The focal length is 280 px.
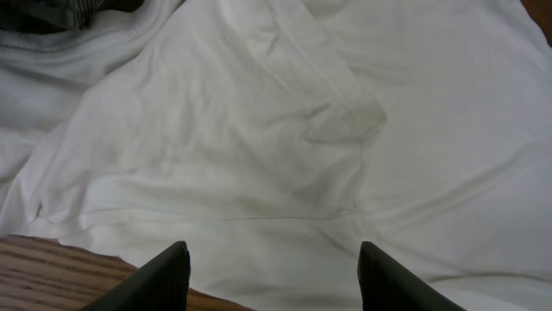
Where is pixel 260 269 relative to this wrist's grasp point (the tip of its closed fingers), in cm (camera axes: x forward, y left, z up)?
(11.8, 1.2, -5.3)

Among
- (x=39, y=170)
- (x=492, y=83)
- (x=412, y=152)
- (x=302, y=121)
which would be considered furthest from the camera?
(x=492, y=83)

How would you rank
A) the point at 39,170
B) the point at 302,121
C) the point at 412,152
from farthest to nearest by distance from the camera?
the point at 412,152
the point at 302,121
the point at 39,170

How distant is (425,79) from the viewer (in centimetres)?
25.1

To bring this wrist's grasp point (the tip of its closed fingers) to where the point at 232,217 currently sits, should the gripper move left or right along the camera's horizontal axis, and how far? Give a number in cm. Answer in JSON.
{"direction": "left", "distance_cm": 3.1}

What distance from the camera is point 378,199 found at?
245 millimetres

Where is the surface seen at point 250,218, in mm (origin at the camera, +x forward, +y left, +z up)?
(207, 19, -46)

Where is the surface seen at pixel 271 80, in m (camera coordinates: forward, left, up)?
(0.203, 0.004, 0.055)

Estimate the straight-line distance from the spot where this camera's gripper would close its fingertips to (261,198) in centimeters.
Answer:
11.4

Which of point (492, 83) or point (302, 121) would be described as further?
point (492, 83)

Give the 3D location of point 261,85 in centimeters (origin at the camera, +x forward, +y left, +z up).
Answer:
(20.1, 1.1, 5.0)

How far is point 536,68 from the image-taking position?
301mm

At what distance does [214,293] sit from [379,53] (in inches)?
9.02

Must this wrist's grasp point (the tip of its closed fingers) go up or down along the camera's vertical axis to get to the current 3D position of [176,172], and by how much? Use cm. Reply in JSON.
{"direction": "up", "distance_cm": 2.3}

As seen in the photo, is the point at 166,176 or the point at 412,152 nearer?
the point at 166,176

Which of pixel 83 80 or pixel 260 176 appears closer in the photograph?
pixel 83 80

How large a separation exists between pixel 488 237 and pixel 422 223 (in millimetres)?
101

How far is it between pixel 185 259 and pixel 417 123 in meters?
0.234

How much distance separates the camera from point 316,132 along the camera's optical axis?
0.718 feet

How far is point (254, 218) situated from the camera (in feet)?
0.683

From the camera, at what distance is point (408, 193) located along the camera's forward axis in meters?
0.256

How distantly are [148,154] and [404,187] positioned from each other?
0.215 m

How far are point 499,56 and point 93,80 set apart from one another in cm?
36.0

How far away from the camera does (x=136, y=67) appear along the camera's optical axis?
0.568 feet

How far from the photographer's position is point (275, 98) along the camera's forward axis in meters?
0.205

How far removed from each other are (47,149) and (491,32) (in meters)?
0.382

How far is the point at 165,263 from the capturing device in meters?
0.075
